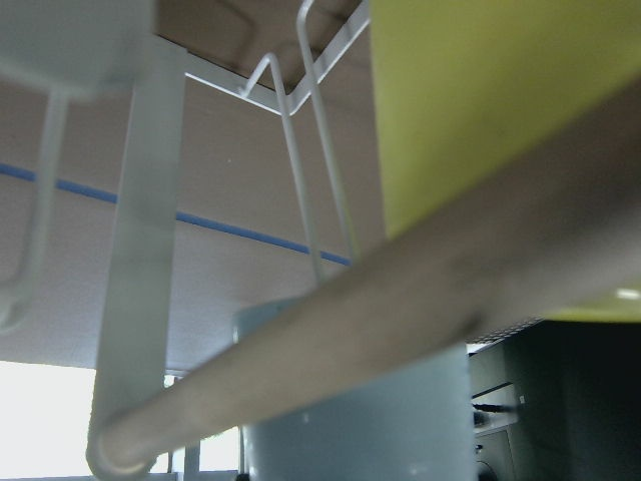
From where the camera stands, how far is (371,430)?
0.105 m

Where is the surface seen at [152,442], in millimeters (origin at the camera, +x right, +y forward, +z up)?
(-35, 97, -42)

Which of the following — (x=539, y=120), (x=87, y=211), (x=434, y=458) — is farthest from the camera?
(x=87, y=211)

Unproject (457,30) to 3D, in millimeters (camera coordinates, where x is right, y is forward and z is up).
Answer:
(25, 86, 39)

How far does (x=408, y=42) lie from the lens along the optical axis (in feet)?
0.316

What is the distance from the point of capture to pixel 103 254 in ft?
1.199

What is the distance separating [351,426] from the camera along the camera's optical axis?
105 mm

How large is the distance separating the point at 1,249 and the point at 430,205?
36.9 cm

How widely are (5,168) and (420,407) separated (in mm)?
278

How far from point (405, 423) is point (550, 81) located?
0.077 m

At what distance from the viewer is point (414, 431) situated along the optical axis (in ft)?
0.350

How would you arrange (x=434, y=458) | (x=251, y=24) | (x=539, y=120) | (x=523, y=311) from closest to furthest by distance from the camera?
(x=523, y=311) < (x=539, y=120) < (x=434, y=458) < (x=251, y=24)

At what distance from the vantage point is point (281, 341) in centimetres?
6.0

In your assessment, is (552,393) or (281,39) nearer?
(281,39)

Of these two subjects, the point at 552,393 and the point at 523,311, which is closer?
the point at 523,311

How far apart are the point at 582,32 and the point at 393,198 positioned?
1.67 inches

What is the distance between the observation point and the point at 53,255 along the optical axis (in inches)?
14.15

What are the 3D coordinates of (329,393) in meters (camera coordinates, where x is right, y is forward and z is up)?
(0.001, 0.062, -0.021)

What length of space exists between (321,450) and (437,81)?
8.3 cm

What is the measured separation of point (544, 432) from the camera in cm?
47.9

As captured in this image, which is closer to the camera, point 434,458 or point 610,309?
point 610,309

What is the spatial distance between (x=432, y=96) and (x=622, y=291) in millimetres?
47

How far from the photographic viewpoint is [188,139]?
0.861 ft
